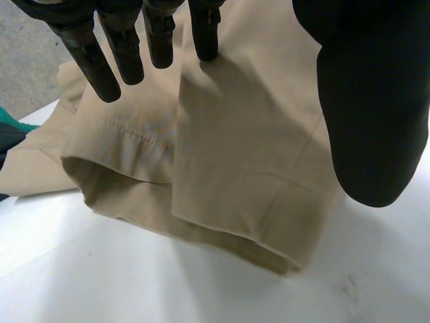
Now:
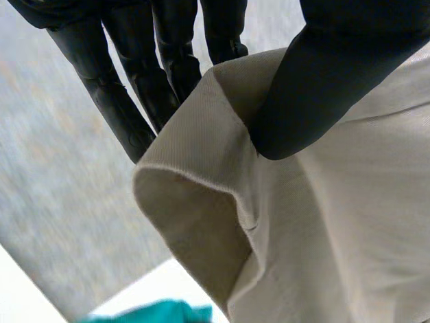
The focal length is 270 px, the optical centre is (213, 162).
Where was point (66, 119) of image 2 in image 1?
out of view
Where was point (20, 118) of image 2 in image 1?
out of view
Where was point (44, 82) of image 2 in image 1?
out of view
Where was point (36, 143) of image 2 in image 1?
out of view
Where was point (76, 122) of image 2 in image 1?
out of view
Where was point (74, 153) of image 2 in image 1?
out of view
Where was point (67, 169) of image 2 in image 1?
out of view
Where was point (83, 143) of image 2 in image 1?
out of view
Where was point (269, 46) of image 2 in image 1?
out of view
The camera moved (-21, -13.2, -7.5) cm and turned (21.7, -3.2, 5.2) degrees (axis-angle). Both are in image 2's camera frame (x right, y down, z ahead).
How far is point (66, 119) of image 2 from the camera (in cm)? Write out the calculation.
In image 1: out of view, so can't triangulate
Estimated depth ≈ 62.4 cm
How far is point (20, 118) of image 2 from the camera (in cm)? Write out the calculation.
In image 1: out of view, so can't triangulate
Estimated depth ≈ 59.6 cm
